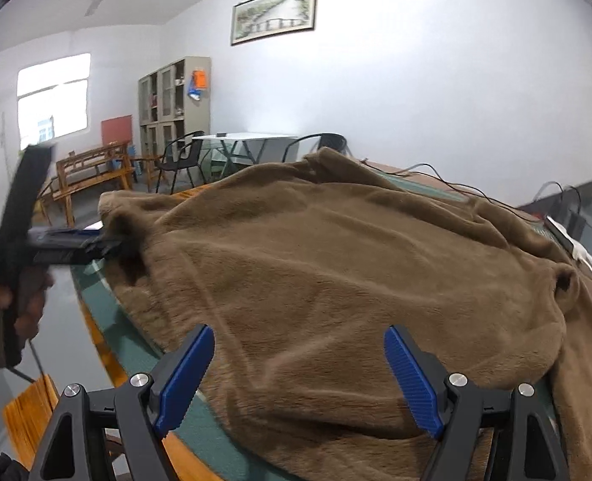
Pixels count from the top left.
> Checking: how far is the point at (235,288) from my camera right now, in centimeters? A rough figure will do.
Approximately 19 centimeters.
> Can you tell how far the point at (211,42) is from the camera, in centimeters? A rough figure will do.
About 258 centimeters.
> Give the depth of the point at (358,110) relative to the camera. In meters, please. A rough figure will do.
Roughly 1.94 meters.
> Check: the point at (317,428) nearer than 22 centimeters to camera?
yes
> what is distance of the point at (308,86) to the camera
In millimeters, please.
The camera is 2117 millimeters from the point at (308,86).
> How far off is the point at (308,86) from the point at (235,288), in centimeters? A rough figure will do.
About 243 centimeters, straight-line.
